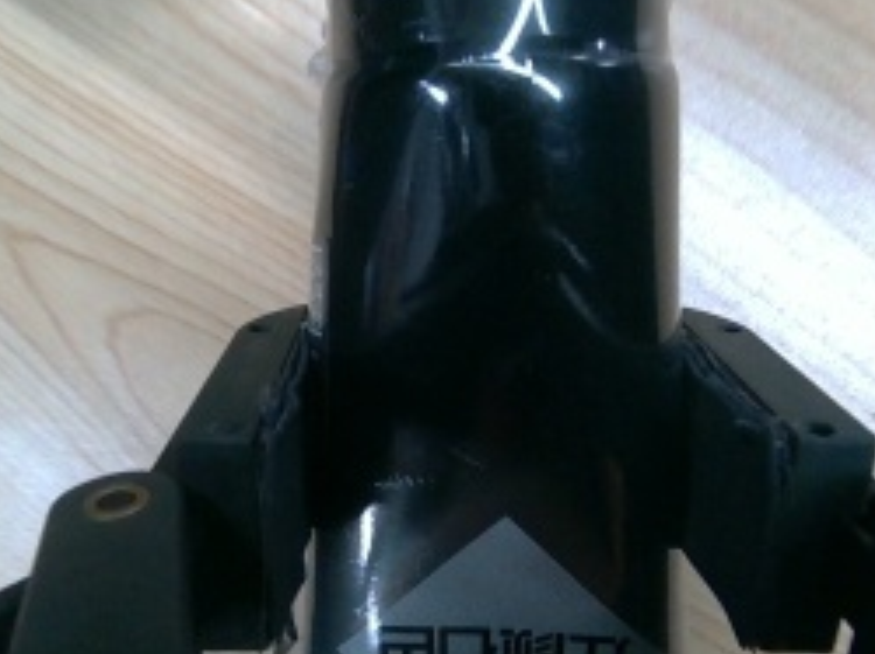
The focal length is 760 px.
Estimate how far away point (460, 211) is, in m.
0.08
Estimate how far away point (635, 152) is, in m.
0.08
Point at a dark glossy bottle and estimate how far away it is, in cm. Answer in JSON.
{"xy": [491, 484], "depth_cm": 7.8}
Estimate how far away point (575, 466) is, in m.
0.08
